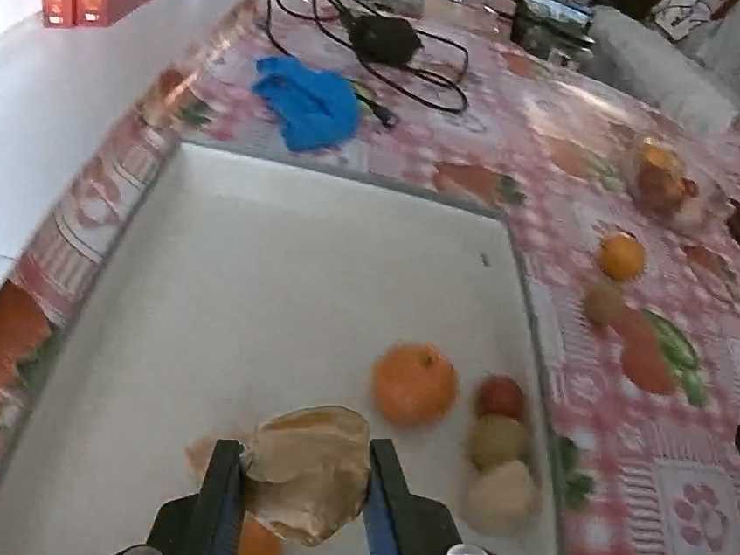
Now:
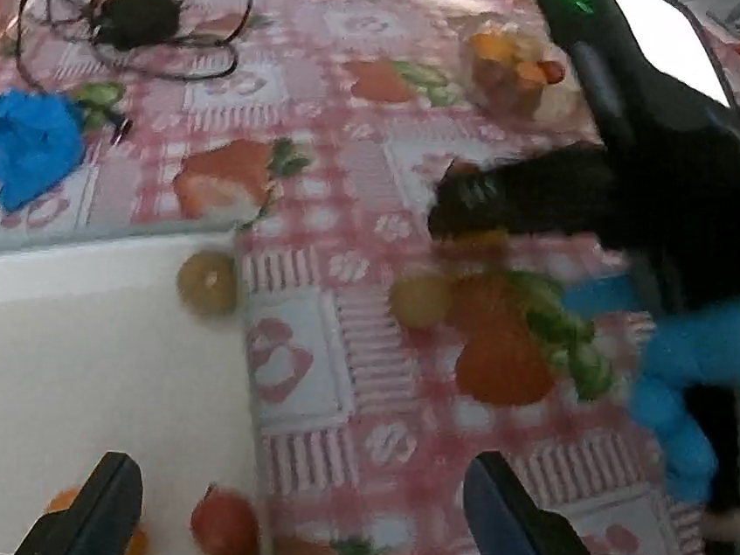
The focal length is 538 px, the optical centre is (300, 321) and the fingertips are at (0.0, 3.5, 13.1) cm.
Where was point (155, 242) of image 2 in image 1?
[444, 207]
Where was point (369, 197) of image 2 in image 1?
[565, 235]
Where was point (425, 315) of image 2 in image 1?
[610, 316]
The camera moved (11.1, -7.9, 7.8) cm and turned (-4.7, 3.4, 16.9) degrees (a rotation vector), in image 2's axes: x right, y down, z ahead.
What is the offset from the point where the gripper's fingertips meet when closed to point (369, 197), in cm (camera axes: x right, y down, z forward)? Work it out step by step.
In image 1: (565, 235)
Lens distortion: too large to triangulate
Depth by eye ≈ 29.6 cm
Right of the camera ≈ 3.9 cm
Down from the camera ≈ -7.0 cm
Offset = (right, down, depth) - fingertips = (3.9, -7.0, 29.6) - (0.0, 3.5, 13.1) = (3.9, -10.5, 16.5) cm
If I closed now, would that point be between the fingertips? no
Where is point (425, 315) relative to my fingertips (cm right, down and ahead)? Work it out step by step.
In image 1: (610, 316)
Lens distortion: too large to triangulate
Depth by eye ≈ 22.8 cm
Right of the camera = (x - centre x) * depth / focal length = (425 - 300) * 22.8 / 538 = 5.3 cm
Down from the camera = (y - centre y) * depth / focal length = (315 - 321) * 22.8 / 538 = -0.3 cm
Offset = (right, down, depth) - fingertips = (5.3, -0.3, 22.8) - (0.0, 3.5, 13.1) = (5.3, -3.8, 9.7) cm
If I closed now, would that point be between the fingertips? no
